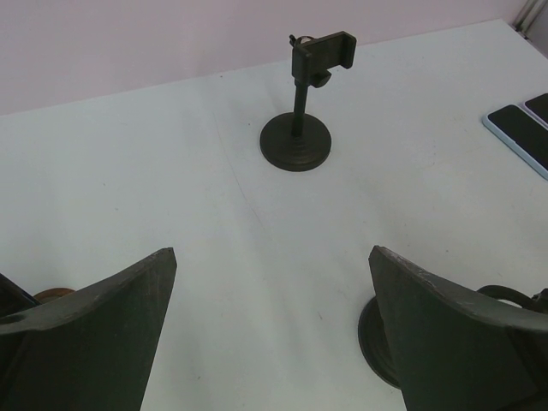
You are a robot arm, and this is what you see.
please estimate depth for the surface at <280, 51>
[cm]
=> ~61.9 cm.
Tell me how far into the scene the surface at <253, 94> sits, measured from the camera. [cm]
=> ~58.6 cm.
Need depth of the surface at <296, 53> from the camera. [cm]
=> ~35.2 cm.
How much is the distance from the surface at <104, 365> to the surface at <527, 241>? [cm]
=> ~53.7 cm.
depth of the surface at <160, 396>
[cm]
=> ~35.1 cm.
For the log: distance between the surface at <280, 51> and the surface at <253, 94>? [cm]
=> ~10.8 cm.
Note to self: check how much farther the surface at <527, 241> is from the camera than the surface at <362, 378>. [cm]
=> ~9.1 cm.
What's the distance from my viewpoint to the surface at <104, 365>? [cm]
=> ~9.1 cm.
